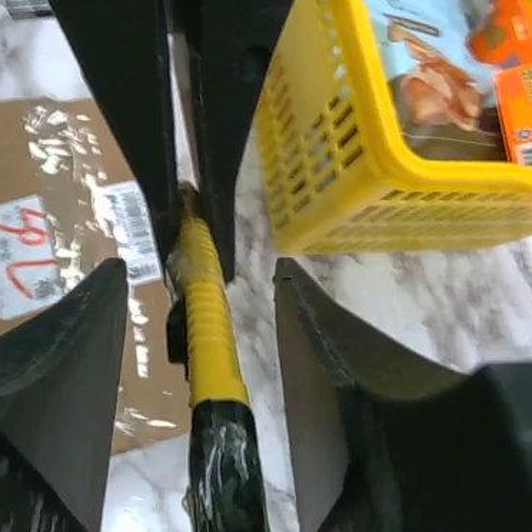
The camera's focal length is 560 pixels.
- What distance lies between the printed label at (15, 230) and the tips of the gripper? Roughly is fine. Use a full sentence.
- The separation between the fingertips and the printed label at (15, 230) measures 26 cm.
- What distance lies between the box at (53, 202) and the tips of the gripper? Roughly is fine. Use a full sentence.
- The separation between the fingertips and the box at (53, 202) measures 26 cm.
